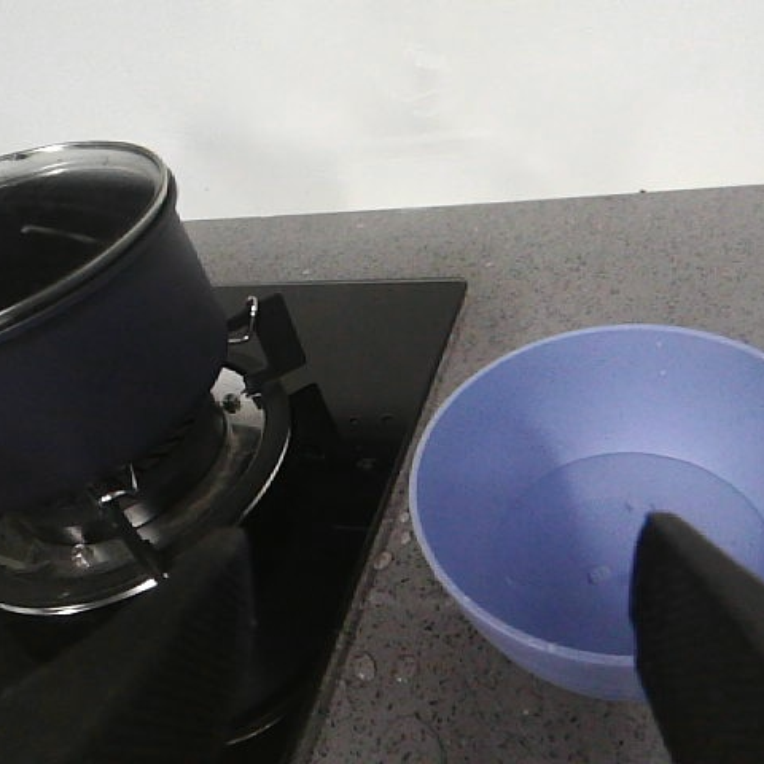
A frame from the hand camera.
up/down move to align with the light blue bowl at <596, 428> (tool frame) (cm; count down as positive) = 7.4
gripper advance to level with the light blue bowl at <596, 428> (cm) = 20.8
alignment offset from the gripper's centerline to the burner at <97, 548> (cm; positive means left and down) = [15.8, 13.6]
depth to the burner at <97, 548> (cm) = 36.3
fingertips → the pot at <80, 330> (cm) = 21.9
